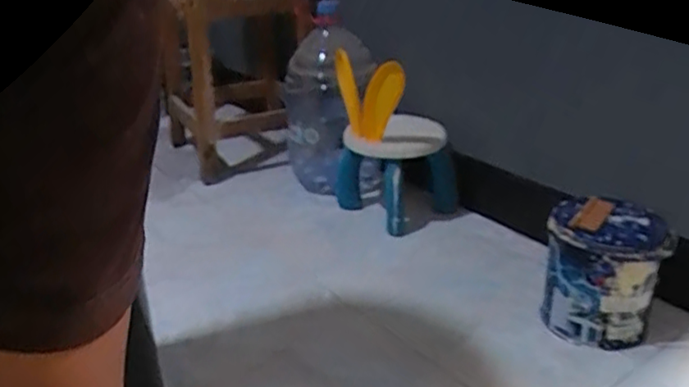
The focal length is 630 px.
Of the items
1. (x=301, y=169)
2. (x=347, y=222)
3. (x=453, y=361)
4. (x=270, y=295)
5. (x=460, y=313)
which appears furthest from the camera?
(x=301, y=169)

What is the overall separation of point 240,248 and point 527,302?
2.443ft

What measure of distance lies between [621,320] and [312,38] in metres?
0.988

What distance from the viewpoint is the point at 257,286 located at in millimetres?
1439

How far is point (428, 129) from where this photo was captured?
4.865 ft

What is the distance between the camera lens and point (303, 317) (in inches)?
47.20

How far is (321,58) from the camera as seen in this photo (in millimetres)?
1574

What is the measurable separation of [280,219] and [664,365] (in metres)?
0.982

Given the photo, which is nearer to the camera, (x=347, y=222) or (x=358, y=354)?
(x=358, y=354)

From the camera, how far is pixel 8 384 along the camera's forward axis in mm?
259

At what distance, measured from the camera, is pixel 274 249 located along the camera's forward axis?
5.224ft

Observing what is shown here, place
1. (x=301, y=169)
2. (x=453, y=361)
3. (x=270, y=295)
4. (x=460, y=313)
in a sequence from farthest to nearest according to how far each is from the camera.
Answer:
1. (x=301, y=169)
2. (x=270, y=295)
3. (x=460, y=313)
4. (x=453, y=361)

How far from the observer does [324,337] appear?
44.71 inches

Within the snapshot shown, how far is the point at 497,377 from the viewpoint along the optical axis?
100.5cm

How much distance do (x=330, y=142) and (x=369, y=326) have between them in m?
0.669

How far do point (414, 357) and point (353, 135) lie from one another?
548 millimetres

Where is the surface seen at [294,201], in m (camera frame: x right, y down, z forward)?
(-0.138, 0.021, 1.723)

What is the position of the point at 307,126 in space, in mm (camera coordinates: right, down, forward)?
(-96, -172, 1624)

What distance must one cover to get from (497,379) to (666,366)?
0.290 m

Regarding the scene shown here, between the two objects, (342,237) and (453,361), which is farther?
(342,237)

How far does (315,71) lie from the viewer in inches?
63.53

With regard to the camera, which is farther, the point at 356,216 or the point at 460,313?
the point at 356,216

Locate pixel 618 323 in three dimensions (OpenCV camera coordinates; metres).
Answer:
(0.448, 0.212, 1.031)
